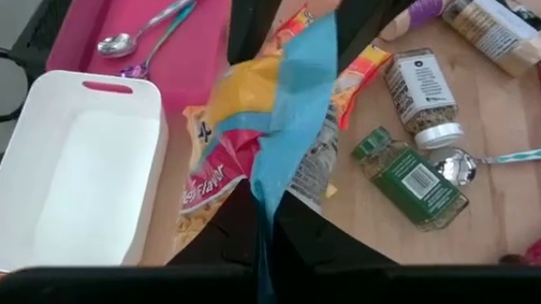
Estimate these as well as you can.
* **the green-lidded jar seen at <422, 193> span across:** 50 millimeters
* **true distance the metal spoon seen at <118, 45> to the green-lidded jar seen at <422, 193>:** 381 millimeters
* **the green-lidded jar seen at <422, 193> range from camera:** 326 millimeters
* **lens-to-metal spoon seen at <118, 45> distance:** 444 millimeters
